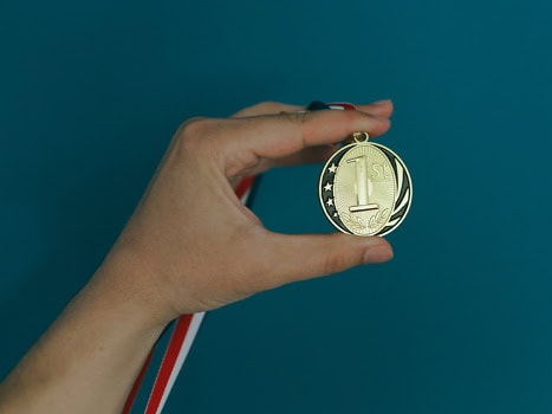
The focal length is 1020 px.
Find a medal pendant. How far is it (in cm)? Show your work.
Pixel: (365, 188)
Edge pixels: (351, 136), (377, 234)
Size in the image = √((377 - 351)² + (234 - 136)²) = 101 px
True size ≈ 5.4 cm
Distance from the camera = focal length × true size / size in the image = 1020 × 5.4 / 101 = 54.5 cm
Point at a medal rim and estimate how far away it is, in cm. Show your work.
Pixel: (398, 161)
Edge pixels: (323, 167), (409, 209)
Size in the image = √((409 - 323)² + (209 - 167)²) = 96 px
True size ≈ 5.1 cm
Distance from the camera = focal length × true size / size in the image = 1020 × 5.1 / 96 = 54.2 cm
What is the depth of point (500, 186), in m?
0.660
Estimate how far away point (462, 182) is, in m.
0.661
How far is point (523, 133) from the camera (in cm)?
66.3
